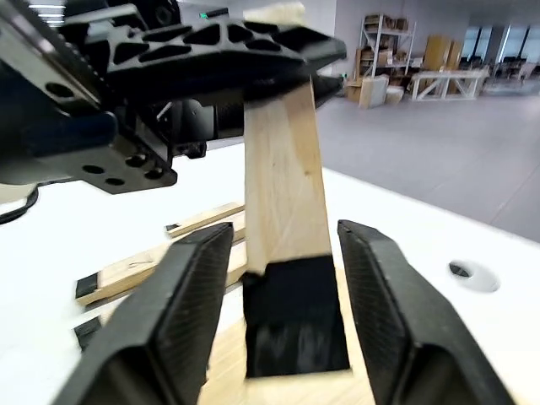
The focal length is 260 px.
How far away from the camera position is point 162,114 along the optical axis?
12.1 centimetres

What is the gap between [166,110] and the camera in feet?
0.412

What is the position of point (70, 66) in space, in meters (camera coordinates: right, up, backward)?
(-0.058, 0.041, -0.070)

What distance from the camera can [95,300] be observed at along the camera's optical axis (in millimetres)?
297

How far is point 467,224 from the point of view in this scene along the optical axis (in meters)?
0.389

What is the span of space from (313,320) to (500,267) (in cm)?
34.6

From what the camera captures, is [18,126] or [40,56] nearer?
[40,56]

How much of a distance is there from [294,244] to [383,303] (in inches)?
1.51

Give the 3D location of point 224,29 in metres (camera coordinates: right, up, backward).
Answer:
(-0.020, 0.068, -0.093)

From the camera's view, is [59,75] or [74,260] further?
[74,260]

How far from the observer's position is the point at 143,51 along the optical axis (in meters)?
0.095

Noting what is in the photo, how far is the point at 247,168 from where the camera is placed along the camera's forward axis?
0.337 feet

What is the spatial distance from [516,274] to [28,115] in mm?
434

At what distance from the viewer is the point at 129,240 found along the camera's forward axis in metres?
0.394

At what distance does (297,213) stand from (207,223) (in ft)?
1.173

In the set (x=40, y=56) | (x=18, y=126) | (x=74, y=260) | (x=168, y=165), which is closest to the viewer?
(x=40, y=56)

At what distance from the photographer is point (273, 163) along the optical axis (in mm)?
101

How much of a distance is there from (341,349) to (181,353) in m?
0.047

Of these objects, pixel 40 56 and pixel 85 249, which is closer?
pixel 40 56

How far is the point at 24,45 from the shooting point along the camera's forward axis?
5.9 cm

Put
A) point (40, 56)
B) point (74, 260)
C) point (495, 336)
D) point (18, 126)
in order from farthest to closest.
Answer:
1. point (74, 260)
2. point (495, 336)
3. point (18, 126)
4. point (40, 56)

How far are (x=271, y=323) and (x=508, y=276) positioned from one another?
0.348 metres

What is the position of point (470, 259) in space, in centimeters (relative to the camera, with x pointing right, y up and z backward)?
(24.2, -5.6, -32.6)
